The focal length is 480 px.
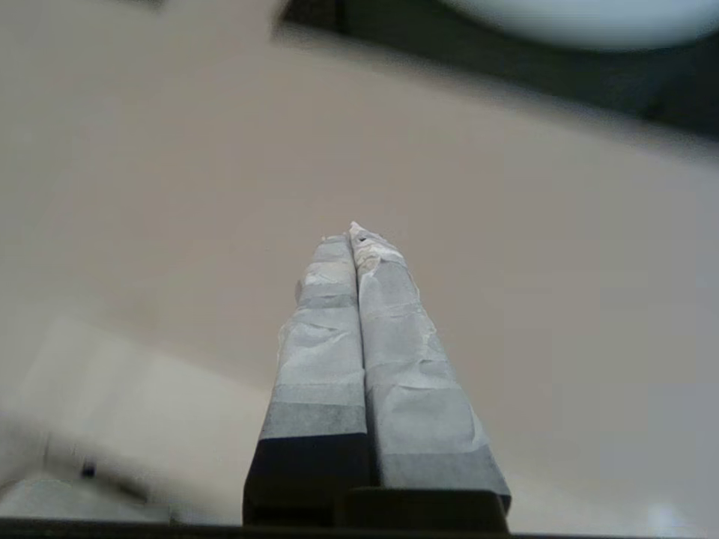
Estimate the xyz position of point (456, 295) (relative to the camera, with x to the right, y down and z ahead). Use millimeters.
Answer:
(47, 13, 241)

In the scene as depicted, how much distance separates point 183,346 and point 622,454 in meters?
0.20

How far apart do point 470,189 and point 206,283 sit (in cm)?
14.8

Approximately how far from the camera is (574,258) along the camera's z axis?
0.26 metres

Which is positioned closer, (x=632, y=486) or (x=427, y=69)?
(x=632, y=486)

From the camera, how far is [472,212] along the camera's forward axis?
0.26 meters

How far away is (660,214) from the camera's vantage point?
0.886 feet

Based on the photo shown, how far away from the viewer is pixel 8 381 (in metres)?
0.20

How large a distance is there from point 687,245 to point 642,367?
2.97 inches

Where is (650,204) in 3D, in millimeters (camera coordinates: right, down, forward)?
(155, -35, 272)

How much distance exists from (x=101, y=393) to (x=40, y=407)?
0.089 feet

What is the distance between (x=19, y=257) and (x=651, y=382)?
0.31 meters

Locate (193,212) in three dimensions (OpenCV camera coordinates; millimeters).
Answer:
(-87, -30, 246)

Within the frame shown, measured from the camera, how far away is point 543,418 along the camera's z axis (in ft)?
0.72

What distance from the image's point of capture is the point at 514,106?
0.29 m

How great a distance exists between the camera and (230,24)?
0.30 m

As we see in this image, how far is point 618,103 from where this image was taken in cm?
29.7

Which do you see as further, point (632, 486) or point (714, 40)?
point (714, 40)

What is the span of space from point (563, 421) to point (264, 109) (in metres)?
0.22

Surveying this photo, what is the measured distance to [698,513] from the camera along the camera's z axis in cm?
21.1
